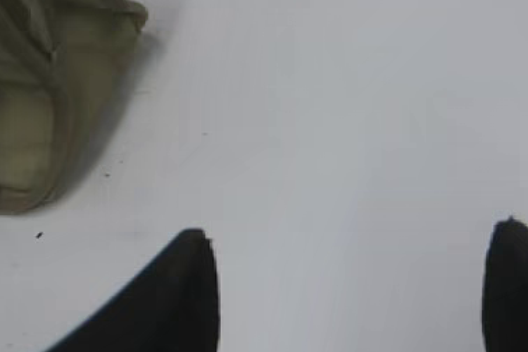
what sideways move puts the gripper in line with the bag near 27,28?
A: right: 140 millimetres
B: left: 140 millimetres
Answer: B
